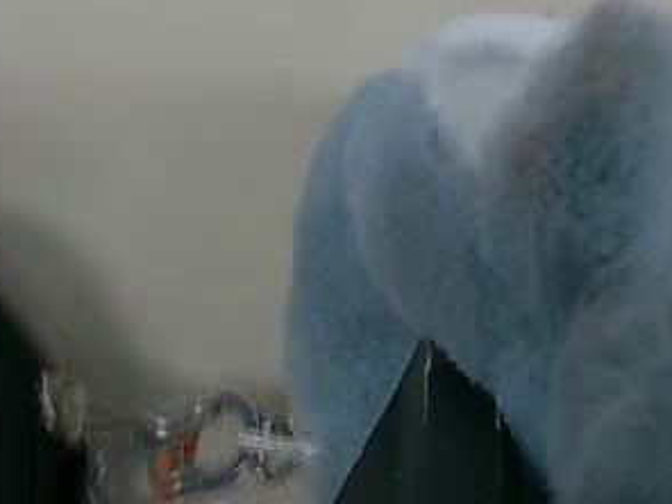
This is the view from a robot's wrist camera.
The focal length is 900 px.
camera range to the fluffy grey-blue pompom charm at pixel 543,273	6 centimetres
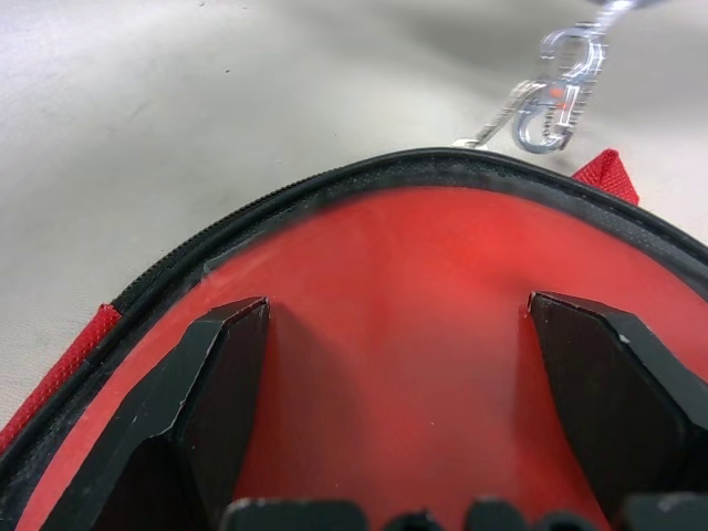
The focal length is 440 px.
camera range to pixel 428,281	11 centimetres
